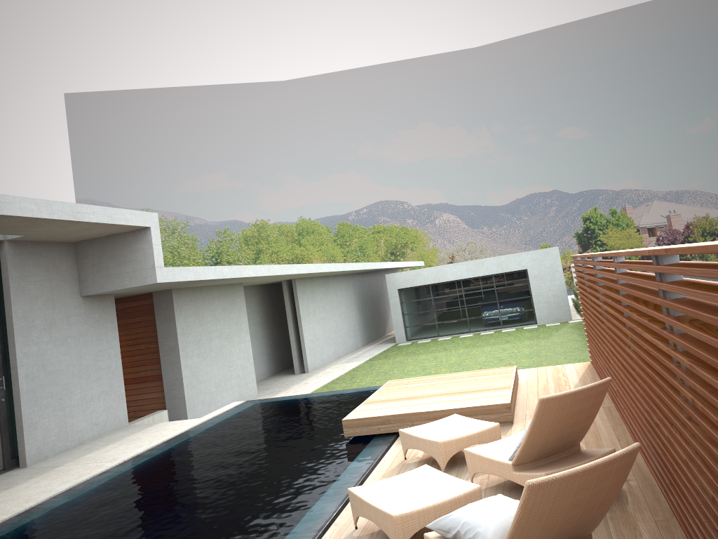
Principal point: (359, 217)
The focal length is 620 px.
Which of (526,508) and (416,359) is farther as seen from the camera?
(416,359)

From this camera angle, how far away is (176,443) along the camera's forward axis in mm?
8844

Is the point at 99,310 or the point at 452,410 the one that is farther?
the point at 99,310

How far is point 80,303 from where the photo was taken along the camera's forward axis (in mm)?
10402

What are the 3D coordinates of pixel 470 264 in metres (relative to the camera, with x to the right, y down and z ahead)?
(4.37, 1.83, 24.21)

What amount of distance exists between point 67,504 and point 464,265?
19164mm

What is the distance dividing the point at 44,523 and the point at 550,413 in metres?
4.97

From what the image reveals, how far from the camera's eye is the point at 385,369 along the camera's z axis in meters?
17.6

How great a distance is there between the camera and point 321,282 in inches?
870

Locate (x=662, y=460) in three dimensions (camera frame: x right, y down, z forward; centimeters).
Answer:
(200, 160, 408)

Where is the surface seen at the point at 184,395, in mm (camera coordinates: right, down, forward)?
(-3616, 3676, 12806)

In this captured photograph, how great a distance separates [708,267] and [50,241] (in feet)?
32.6

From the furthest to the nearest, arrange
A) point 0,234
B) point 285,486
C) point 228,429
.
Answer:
point 228,429 > point 0,234 > point 285,486

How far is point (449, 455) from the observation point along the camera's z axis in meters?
5.64

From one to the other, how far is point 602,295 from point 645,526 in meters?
2.65

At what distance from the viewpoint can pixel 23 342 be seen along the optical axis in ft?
29.9

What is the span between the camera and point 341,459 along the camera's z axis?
6.64 metres

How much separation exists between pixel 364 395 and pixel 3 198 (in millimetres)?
6108

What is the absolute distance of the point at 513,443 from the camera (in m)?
5.25

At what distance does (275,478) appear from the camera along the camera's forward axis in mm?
6305

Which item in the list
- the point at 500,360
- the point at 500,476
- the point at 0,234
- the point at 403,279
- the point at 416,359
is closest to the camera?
the point at 500,476

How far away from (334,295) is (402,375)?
25.0ft
